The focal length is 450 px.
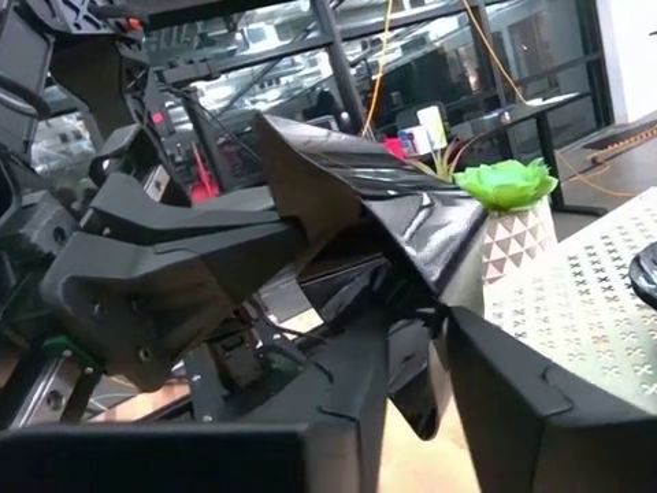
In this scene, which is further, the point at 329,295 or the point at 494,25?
the point at 494,25

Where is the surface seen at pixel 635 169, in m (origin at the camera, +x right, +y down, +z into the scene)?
(2.220, -0.560, 2.956)

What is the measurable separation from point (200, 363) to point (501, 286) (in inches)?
16.93

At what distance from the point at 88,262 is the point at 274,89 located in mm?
3464

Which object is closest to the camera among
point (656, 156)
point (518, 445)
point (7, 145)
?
point (518, 445)

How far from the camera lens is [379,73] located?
3495 millimetres

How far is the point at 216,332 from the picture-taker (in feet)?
1.573

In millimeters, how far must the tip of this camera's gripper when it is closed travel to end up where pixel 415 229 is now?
23

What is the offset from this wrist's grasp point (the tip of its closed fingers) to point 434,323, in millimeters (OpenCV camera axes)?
(4, 1, 2)

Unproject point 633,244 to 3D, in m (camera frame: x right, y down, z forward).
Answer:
(0.182, -0.001, 0.245)

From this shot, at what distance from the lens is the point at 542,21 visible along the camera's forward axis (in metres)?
3.784

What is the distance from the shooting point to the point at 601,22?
11.808ft

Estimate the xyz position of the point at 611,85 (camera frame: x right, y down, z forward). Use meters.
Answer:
(2.579, -1.472, 3.755)

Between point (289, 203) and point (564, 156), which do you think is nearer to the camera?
point (289, 203)

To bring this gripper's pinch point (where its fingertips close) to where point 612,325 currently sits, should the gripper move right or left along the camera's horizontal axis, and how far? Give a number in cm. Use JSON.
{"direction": "right", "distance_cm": 10.4}

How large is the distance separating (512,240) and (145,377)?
341 millimetres

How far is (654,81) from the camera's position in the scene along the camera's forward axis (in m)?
3.523

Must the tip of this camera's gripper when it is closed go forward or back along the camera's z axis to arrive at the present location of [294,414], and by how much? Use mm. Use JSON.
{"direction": "back", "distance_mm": 48}

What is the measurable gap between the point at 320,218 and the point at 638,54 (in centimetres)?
457.8

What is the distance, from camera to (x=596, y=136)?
12.575 ft

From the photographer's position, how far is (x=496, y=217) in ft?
1.332

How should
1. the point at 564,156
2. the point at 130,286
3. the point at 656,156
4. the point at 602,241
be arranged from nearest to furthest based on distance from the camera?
1. the point at 130,286
2. the point at 602,241
3. the point at 656,156
4. the point at 564,156

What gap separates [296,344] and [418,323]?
17.29 inches

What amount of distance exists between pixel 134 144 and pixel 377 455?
0.642 ft

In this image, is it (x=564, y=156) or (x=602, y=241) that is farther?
(x=564, y=156)

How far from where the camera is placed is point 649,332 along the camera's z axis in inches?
6.78

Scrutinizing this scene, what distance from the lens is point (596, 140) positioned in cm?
372.9
